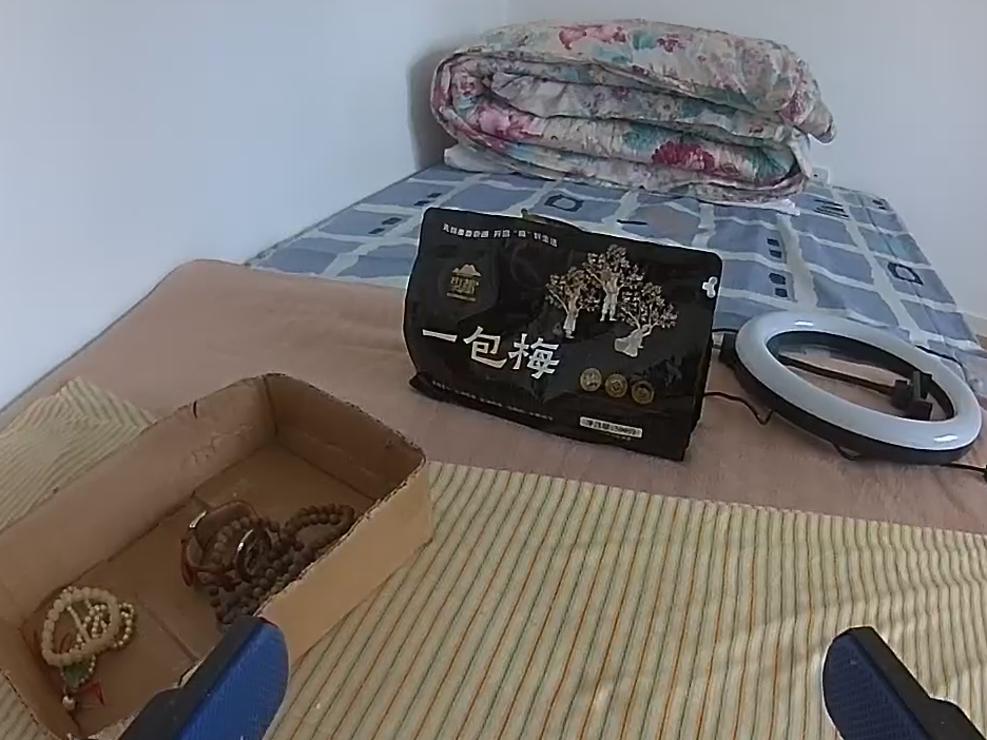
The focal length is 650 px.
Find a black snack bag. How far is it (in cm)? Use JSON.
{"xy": [558, 327], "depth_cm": 47.2}
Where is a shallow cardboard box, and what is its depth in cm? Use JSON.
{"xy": [271, 441], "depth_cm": 44.9}
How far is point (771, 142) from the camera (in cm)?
103.3
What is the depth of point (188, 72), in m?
0.60
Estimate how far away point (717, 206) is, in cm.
110.8
